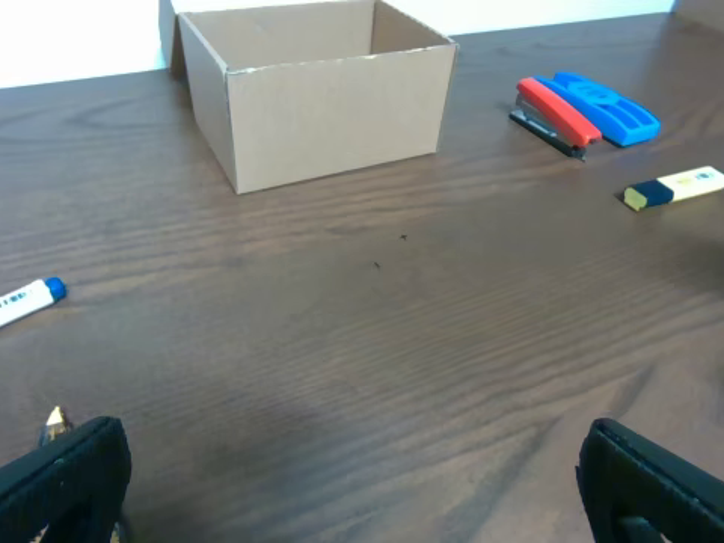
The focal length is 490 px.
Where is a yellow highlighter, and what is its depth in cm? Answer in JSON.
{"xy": [684, 186], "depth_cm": 41.6}
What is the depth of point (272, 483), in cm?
22.8
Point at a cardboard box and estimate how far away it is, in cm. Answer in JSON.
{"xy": [322, 76], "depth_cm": 34.9}
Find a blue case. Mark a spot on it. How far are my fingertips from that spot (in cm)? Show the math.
Where the fingertips would meet: at (345, 445), depth ≈ 9.5 cm
Blue case: at (623, 119), depth ≈ 48.9 cm
Ahead = object depth - fingertip depth = 48.9 - 9.5 = 39.4 cm
Right of the fingertips ≈ 27.7 cm
Down from the fingertips ≈ -18.7 cm
Distance = sqrt(ahead^2 + right^2 + down^2) = sqrt(39.4^2 + 27.7^2 + (-18.7)^2) = 51.7 cm
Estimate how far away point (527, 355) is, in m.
0.292
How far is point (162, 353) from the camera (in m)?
0.276
